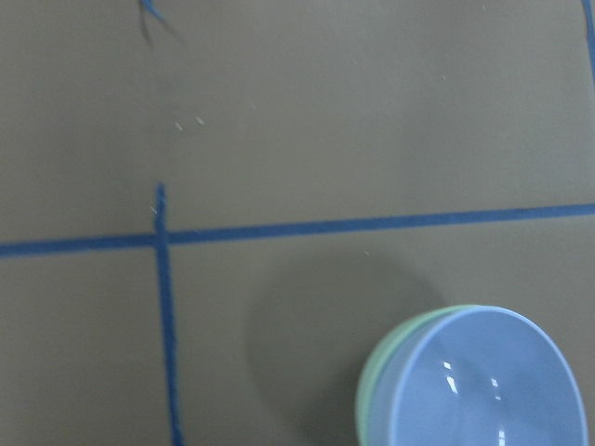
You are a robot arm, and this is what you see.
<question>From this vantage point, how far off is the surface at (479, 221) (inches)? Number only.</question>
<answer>14.3</answer>
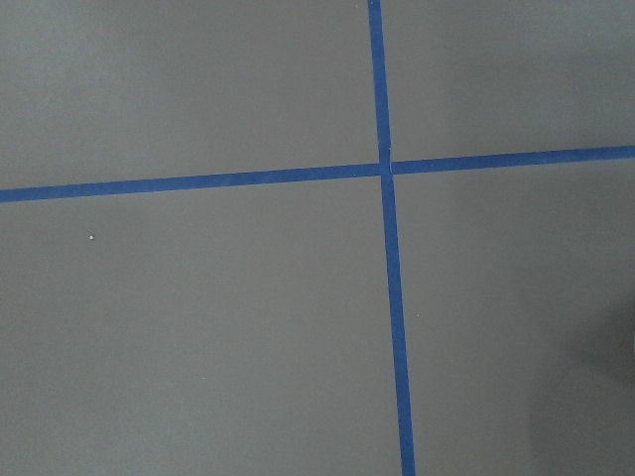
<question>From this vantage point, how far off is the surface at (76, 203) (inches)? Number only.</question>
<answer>14.3</answer>
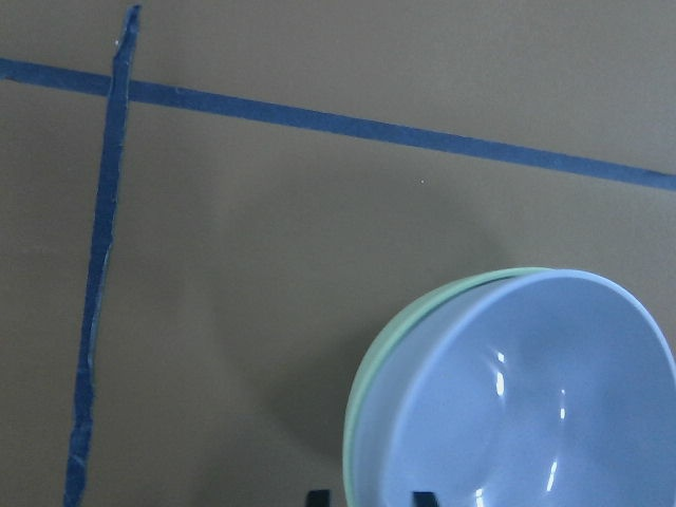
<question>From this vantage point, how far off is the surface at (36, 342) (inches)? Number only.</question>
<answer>9.0</answer>
